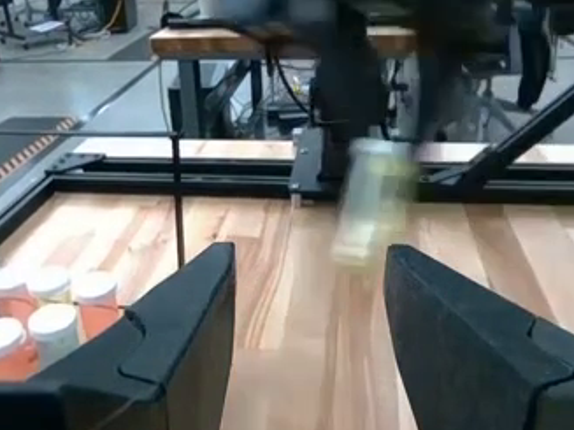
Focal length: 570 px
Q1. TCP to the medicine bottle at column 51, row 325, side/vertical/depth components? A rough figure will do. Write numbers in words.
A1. Left by five inches, down by five inches, forward by seven inches

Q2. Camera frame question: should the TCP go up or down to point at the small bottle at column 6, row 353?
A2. Down

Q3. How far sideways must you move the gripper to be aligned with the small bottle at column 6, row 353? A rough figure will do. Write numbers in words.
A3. Left by six inches

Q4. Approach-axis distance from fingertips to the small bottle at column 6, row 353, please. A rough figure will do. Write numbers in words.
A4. Six inches

